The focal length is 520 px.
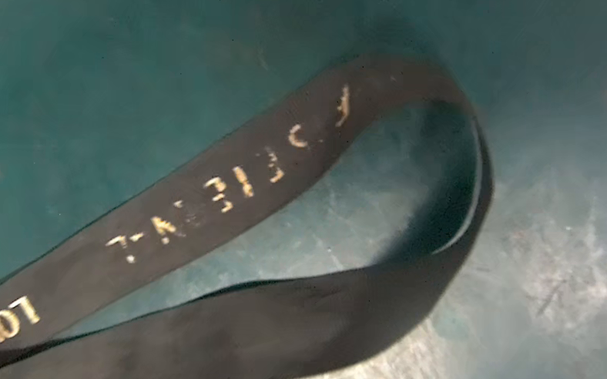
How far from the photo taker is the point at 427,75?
14.0cm

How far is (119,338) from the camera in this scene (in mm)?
173

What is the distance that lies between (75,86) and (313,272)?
89mm

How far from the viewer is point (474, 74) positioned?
0.139 metres

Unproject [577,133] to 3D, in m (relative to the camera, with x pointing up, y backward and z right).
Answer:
(0.014, -0.141, 0.062)

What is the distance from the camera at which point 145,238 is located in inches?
6.38

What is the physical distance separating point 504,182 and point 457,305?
0.033m

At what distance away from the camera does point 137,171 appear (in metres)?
0.156

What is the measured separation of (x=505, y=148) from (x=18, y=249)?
0.502 ft

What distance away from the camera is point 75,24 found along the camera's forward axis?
0.144 meters

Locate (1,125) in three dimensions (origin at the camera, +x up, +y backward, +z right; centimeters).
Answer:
(2.0, -15.7, -10.2)

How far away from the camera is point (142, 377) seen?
0.177 metres

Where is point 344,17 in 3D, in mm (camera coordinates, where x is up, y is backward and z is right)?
(42, -137, 10)

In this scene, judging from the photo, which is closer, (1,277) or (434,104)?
(434,104)

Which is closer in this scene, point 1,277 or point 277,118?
point 277,118

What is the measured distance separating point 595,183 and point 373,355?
0.070m

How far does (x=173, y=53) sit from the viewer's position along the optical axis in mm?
144

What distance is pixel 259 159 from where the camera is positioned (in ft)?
0.494

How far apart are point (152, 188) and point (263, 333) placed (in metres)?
0.053

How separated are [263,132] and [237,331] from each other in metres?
0.060
